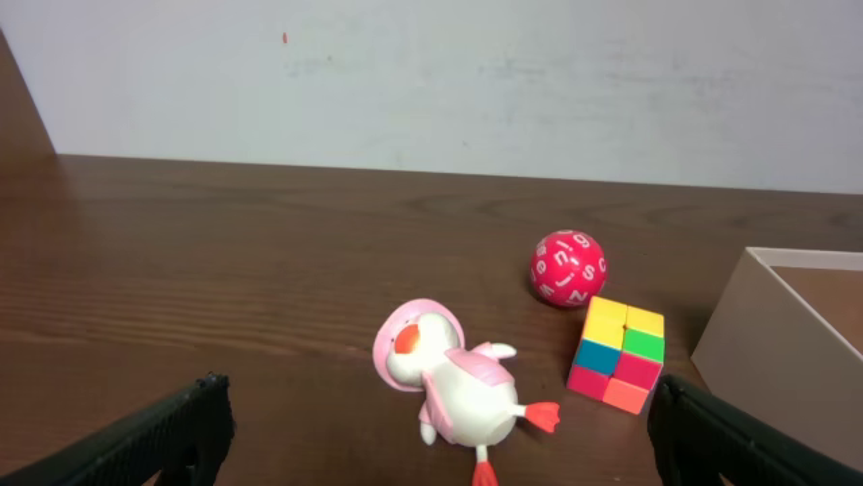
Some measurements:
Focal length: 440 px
### With the camera at the origin and axes x forward, y right, z down, what are the coordinates of the red toy in inches?
13.6, 4.1, 0.6

